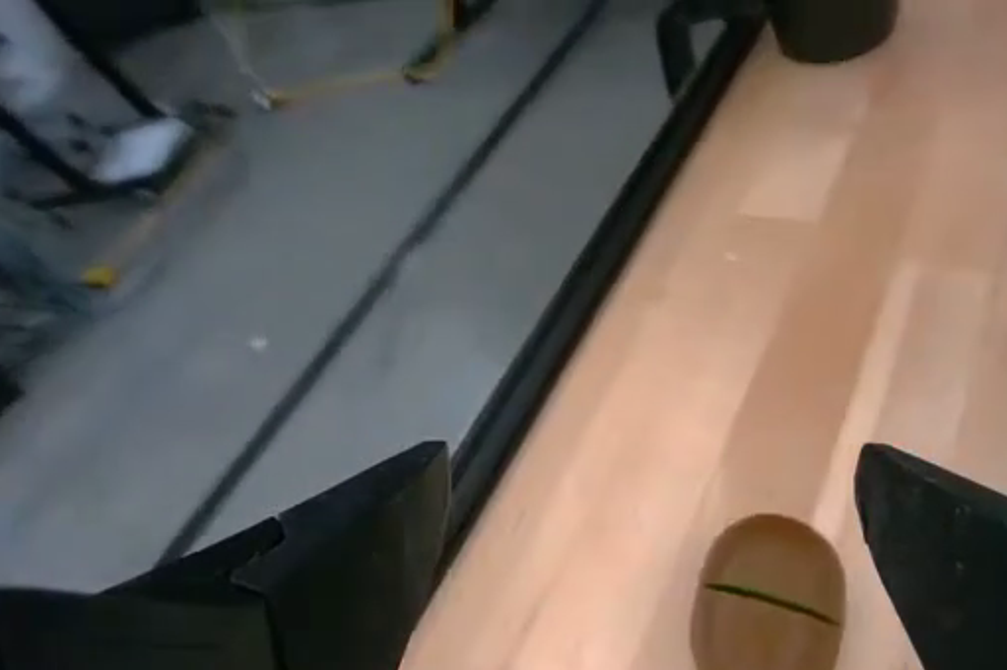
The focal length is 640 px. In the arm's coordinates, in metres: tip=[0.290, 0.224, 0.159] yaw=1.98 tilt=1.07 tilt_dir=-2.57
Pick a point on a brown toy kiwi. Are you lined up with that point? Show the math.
Brown toy kiwi: pixel (765, 623)
Going straight down, the gripper lands at: (745, 666)
Offset right in the image ≈ 0.009 m
Offset up in the image ≈ 0.011 m
Image right, in the arm's axes = (cos(yaw), sin(yaw)) = (cos(1.98), sin(1.98)) = (-0.398, 0.917)
Image up, in the arm's axes = (-sin(yaw), cos(yaw)) = (-0.917, -0.398)
Move = offset right × image right + offset up × image up = 0.009 × (-0.398, 0.917) + 0.011 × (-0.917, -0.398) = (-0.014, 0.004) m
Target = tip + move = (0.290, 0.224) + (-0.014, 0.004) = (0.276, 0.228) m
Distance to move = √((-0.014)² + 0.004²) = 0.015 m
Lined up (within 0.02 m)? 0.015 < 0.02, so yes
